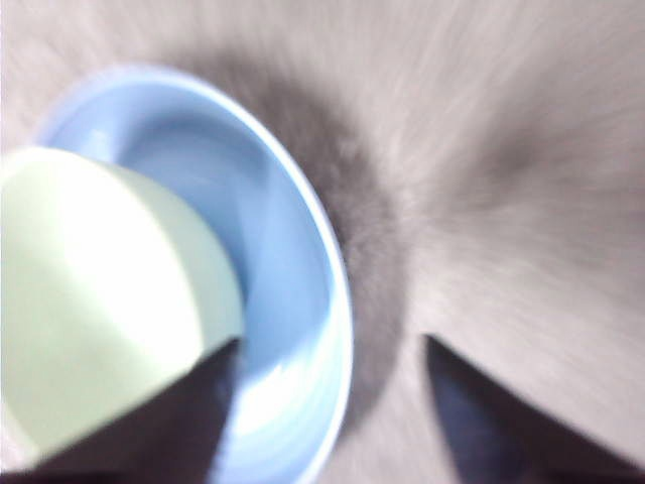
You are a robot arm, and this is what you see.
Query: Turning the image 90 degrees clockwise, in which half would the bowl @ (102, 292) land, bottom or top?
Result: Top.
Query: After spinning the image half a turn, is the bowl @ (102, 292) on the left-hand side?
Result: No.
